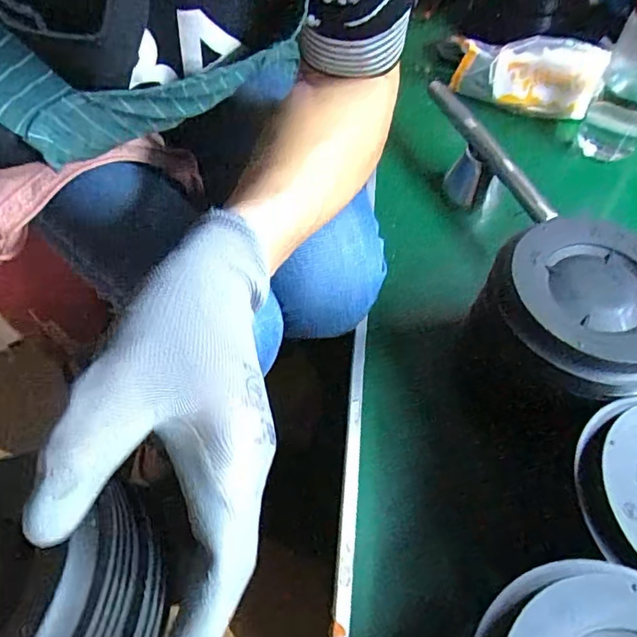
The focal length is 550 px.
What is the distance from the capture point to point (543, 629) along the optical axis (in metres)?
0.203

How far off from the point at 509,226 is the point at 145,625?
426mm

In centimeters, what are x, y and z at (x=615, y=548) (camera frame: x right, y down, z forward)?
(13.9, 10.7, 25.5)

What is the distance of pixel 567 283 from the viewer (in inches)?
12.94

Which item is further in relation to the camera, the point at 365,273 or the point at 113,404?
the point at 365,273

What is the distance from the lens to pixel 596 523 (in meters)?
0.264

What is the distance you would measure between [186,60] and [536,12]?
56.4cm

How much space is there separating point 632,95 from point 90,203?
50.4 cm

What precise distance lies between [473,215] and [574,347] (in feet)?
0.826

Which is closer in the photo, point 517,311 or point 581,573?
point 581,573

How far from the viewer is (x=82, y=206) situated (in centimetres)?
43.4

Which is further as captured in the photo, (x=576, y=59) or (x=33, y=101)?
(x=576, y=59)

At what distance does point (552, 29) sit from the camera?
672 millimetres

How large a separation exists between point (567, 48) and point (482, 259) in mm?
295

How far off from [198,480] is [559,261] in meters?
0.254

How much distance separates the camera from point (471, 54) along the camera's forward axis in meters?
0.608

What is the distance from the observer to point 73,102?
26.0 cm

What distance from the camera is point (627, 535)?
0.257 metres

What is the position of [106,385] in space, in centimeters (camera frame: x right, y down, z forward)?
(-7.8, 2.4, 20.0)

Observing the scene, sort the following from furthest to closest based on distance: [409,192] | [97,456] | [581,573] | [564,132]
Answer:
[564,132], [409,192], [581,573], [97,456]

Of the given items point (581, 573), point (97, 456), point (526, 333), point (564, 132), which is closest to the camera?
point (97, 456)

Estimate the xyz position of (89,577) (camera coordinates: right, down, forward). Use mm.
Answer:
(-79, 89, 188)

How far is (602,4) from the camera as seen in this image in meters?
0.638
